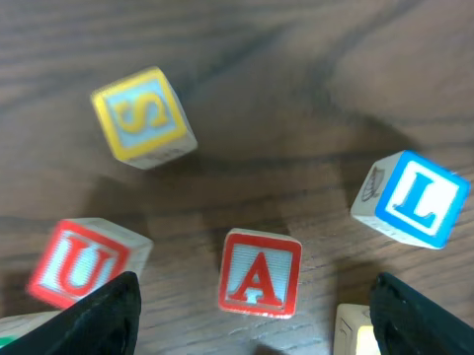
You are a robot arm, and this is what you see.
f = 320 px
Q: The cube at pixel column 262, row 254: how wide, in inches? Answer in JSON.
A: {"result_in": 1.1}
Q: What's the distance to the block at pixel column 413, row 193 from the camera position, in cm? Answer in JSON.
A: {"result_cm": 12.5}
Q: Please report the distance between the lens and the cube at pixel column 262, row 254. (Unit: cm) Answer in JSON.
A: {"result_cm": 12.1}
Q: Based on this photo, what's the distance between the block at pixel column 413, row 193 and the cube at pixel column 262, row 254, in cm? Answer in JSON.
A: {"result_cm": 6.4}
